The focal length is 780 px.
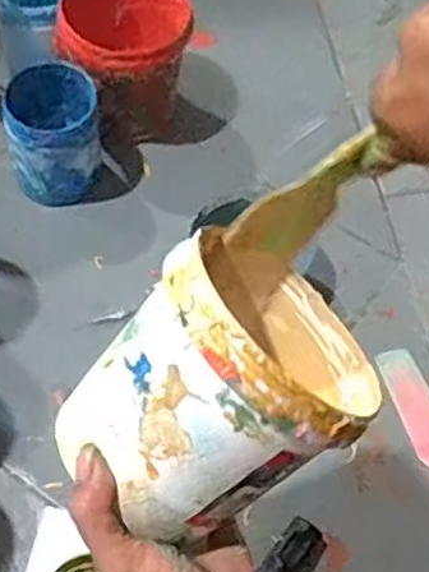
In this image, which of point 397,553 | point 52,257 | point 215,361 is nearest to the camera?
point 215,361

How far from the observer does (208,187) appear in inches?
33.12

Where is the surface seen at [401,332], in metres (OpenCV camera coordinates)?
(0.176, 0.048, 0.768)

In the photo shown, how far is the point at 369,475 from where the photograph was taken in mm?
674

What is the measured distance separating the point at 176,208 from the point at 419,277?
0.25m

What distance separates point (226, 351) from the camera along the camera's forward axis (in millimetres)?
331

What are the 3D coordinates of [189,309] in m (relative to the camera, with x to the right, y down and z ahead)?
(-0.011, 0.011, 0.343)

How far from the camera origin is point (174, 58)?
804mm

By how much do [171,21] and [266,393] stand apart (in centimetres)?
58.4

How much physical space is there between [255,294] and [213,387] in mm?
112

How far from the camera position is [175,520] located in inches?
14.79

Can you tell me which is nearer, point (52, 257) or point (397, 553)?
point (397, 553)

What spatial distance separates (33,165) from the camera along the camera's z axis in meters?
0.76

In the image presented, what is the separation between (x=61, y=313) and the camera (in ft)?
2.45

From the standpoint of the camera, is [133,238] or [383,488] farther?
[133,238]

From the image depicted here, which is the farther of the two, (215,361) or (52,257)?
(52,257)

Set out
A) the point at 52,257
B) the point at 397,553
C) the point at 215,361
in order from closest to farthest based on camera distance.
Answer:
the point at 215,361 → the point at 397,553 → the point at 52,257

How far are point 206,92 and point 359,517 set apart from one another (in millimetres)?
490

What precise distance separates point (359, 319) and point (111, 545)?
1.522 ft

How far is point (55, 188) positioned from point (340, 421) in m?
0.51

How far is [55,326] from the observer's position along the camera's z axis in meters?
0.74

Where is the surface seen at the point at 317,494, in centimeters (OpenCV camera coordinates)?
(8.8, 17.8, 65.7)

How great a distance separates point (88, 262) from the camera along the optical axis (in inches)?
30.59
